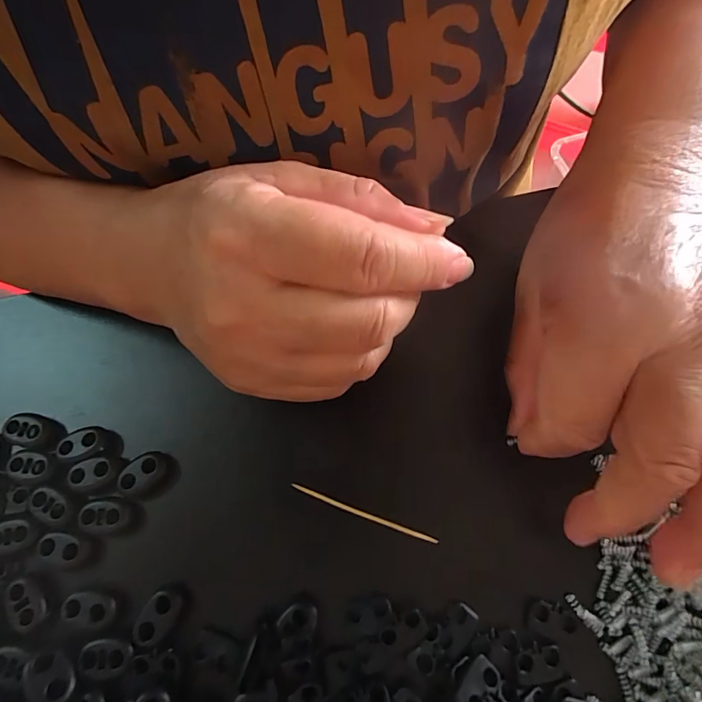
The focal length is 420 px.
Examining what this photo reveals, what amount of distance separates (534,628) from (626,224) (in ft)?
0.478

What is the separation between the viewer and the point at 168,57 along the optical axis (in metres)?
0.142

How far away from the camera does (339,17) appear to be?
0.468 feet

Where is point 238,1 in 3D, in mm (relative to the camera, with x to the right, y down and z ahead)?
(-37, -115, 138)

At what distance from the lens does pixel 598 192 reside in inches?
5.71

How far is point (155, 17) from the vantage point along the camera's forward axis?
0.137 metres

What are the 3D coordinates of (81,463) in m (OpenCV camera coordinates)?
(-0.116, 0.048, 0.181)

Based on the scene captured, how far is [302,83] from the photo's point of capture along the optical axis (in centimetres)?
15.1

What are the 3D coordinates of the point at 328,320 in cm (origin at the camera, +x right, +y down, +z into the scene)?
(-0.6, -0.9, 12.2)

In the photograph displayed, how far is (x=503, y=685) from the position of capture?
0.148 m

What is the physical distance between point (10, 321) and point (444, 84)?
2.342 feet

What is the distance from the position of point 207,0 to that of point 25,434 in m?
0.187

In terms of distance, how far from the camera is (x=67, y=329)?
2.270ft

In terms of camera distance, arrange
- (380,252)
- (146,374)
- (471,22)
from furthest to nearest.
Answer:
(146,374) → (471,22) → (380,252)

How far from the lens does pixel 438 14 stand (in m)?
0.140

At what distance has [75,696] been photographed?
151 mm

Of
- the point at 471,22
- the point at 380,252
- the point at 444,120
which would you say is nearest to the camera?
the point at 380,252

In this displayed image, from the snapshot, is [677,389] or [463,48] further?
[463,48]

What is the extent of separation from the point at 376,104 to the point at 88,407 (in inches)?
27.79

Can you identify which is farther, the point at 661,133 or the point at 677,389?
the point at 661,133

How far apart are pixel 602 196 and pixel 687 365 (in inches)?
2.47

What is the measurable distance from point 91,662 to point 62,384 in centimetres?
62.1
